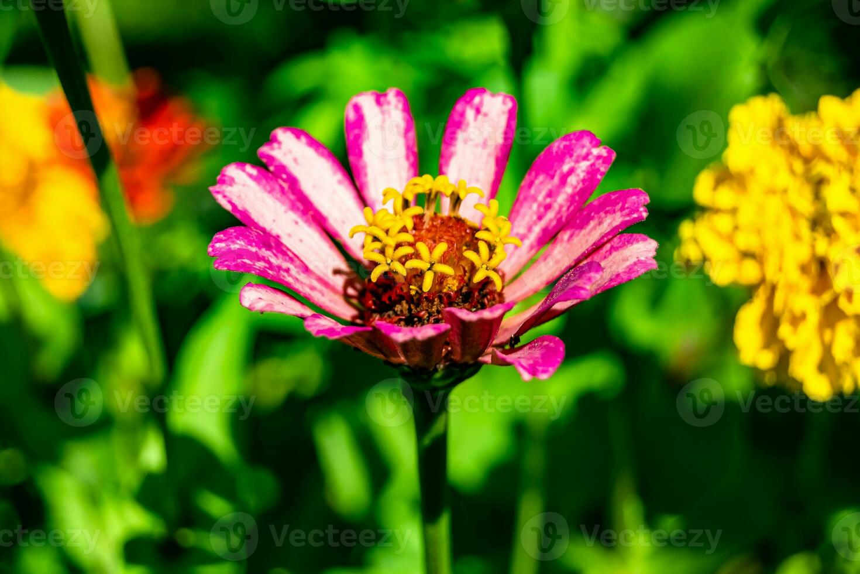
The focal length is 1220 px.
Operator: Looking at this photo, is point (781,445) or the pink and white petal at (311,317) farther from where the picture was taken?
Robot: Point (781,445)
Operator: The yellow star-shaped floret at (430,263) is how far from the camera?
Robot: Around 6.9 in
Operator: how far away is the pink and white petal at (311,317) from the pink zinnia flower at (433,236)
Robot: Around 1.3 in
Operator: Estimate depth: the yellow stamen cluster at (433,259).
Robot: Around 6.8 in
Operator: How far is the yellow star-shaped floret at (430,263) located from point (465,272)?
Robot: Around 0.3 in
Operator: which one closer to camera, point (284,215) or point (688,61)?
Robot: Point (284,215)
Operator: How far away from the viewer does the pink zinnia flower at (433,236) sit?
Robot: Around 7.1 in
